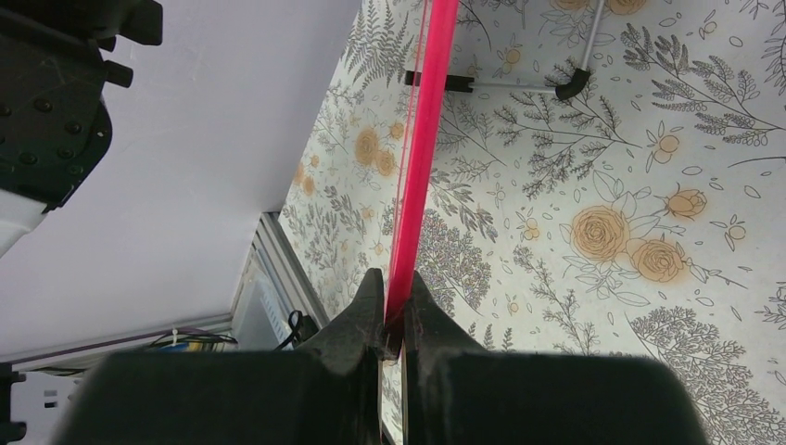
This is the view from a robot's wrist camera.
Input: The black scribble at (741, 421): left or right of the hand?
A. right
B. left
Output: A.
Input: Camera-to-black scribble at (741, 421) range?
A. 22.8 cm
B. 43.1 cm
C. 153.3 cm
D. 81.3 cm
Output: A.
